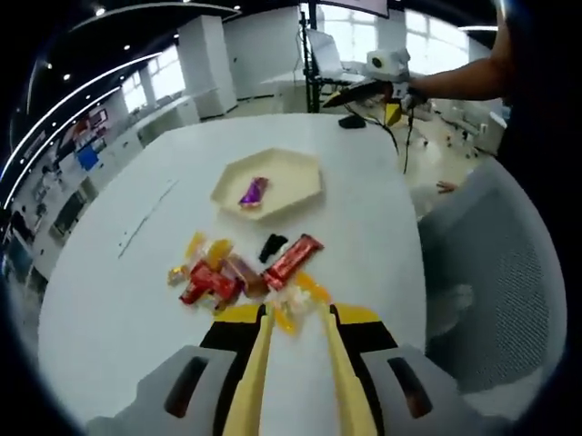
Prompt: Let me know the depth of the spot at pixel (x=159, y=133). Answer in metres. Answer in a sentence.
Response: It's 2.328 m away.

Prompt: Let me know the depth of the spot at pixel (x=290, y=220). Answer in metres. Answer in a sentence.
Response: It's 0.316 m away.

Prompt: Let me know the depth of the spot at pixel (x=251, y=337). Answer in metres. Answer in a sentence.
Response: It's 0.072 m away.

